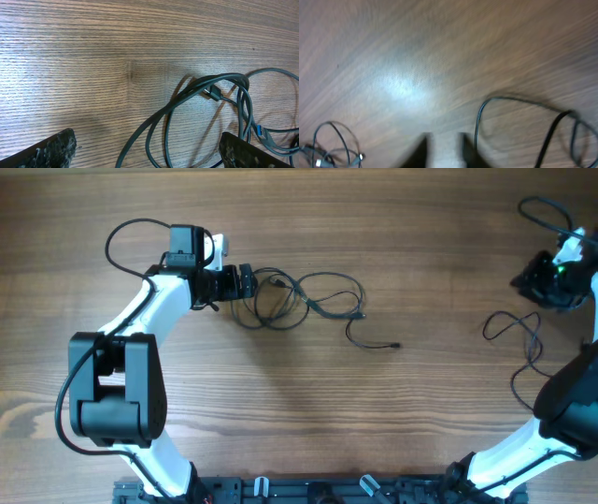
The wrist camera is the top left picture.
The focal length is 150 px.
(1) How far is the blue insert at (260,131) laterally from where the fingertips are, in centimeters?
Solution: 14.2 centimeters to the right.
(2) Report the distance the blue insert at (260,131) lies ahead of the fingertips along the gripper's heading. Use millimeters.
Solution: 75 millimeters.
